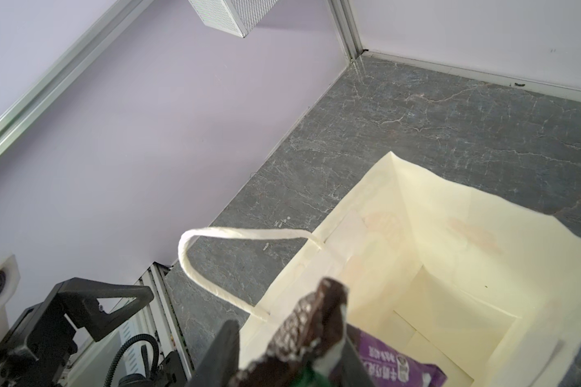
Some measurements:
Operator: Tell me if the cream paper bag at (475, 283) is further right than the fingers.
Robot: Yes.
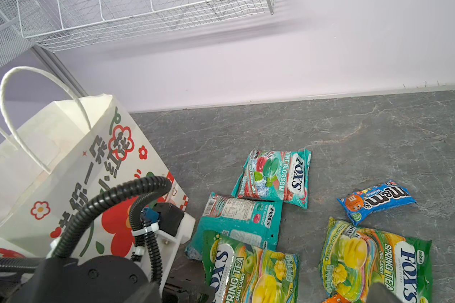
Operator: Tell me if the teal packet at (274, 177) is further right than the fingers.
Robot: Yes.
